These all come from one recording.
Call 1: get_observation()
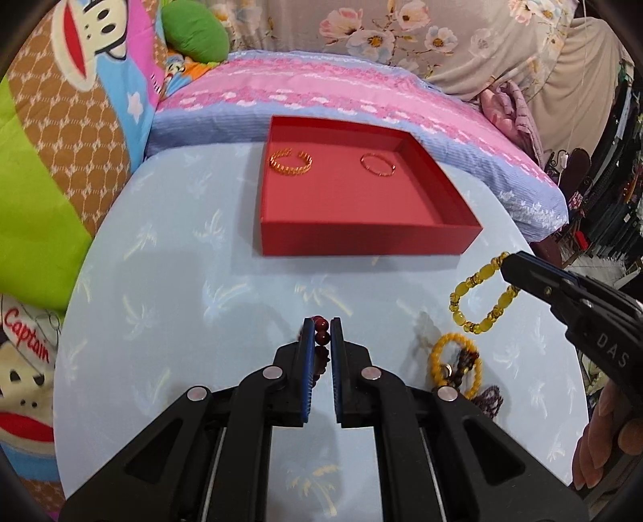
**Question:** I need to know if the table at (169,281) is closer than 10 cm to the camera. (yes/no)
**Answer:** no

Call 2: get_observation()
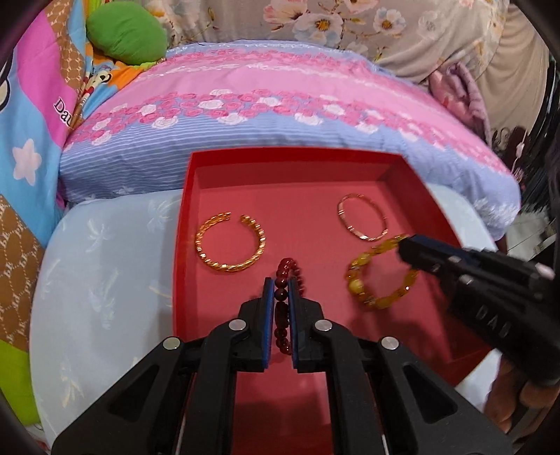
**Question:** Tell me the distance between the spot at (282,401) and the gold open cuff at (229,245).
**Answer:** 13.5 cm

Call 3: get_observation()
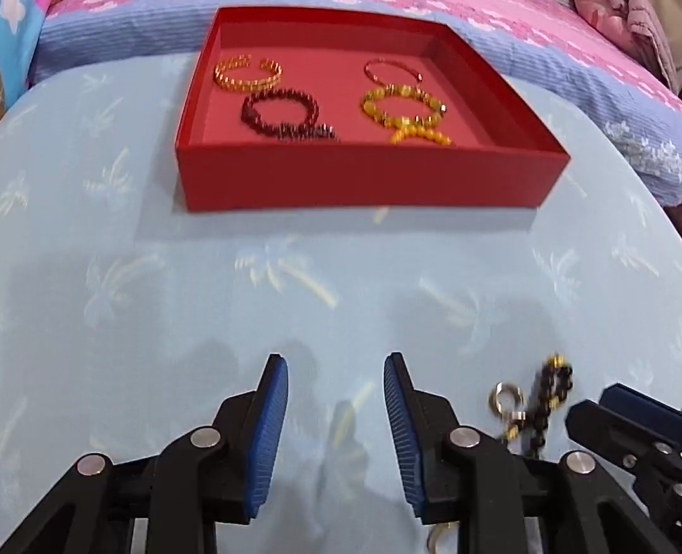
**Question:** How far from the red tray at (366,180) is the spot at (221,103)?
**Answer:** 15.0 cm

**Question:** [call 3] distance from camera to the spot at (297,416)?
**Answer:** 15.7 cm

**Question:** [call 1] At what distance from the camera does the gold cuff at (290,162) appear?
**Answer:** 33.5 cm

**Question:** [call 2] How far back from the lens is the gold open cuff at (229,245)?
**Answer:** 18.3 cm

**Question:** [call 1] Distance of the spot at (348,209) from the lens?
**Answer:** 29.2 cm

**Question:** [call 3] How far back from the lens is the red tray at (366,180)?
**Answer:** 21.0 cm

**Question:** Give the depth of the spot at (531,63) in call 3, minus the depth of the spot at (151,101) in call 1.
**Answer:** 10.9 cm

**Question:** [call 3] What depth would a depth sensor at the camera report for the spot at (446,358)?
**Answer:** 18.1 cm

